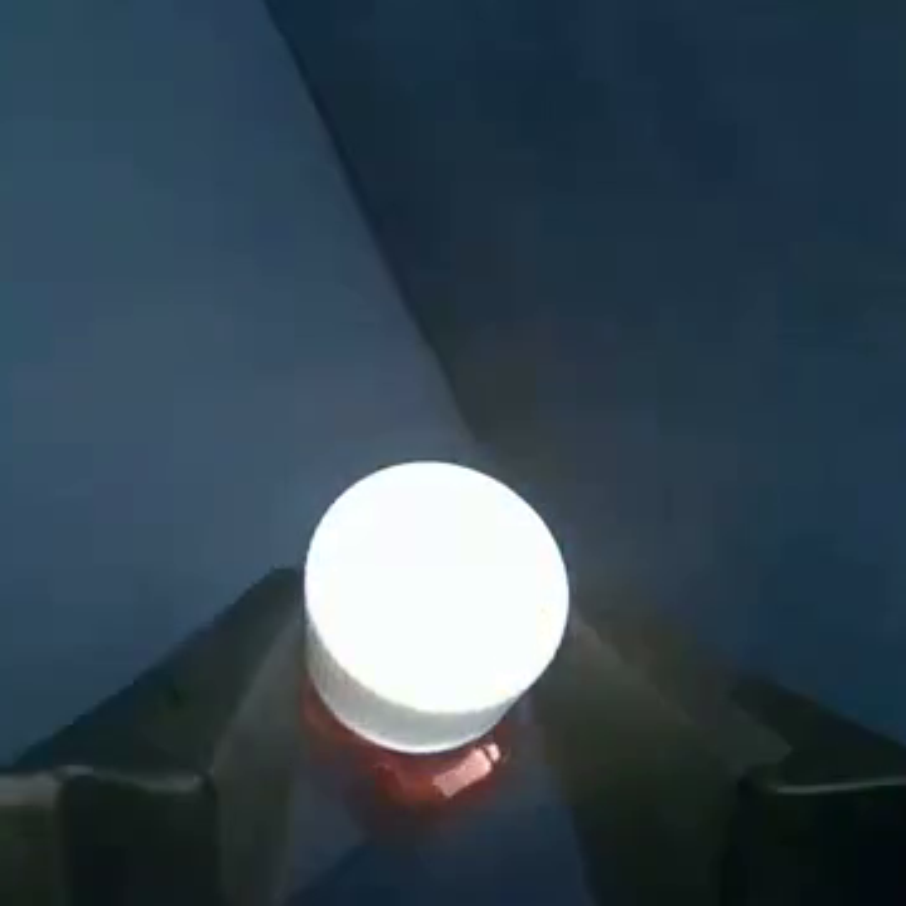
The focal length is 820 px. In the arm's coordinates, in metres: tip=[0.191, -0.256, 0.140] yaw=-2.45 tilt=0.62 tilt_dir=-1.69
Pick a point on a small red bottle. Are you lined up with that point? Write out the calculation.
Small red bottle: pixel (429, 617)
Going straight down, the gripper lands at: (157, 547)
Gap right in the picture ~ -0.012 m, ignoring height (the point only appears right of the landing spot because of the viewpoint)
Gap up in the picture ~ 0.000 m
Picture right, in the arm's axes = (cos(yaw), sin(yaw)) = (cos(-2.45), sin(-2.45)) = (-0.770, -0.638)
Picture up, in the arm's axes = (-sin(yaw), cos(yaw)) = (0.638, -0.770)
Move = gap right * picture right + gap up * picture up = -0.012 * (-0.770, -0.638) + 0.000 * (0.638, -0.770) = (0.009, 0.008) m
New position = tip + move = (0.191, -0.256) + (0.009, 0.008) = (0.200, -0.248) m
Distance to move = sqrt(0.009**2 + 0.008**2) = 0.012 m
Lined up (within 0.02 m)? 0.012 < 0.02, so yes
